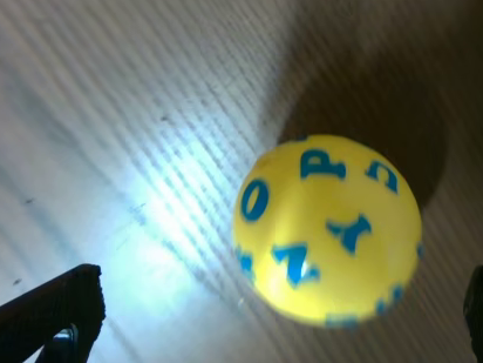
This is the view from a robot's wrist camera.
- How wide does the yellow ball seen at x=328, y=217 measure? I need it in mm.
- 61 mm
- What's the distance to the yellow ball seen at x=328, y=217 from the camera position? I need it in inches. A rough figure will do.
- 4 in
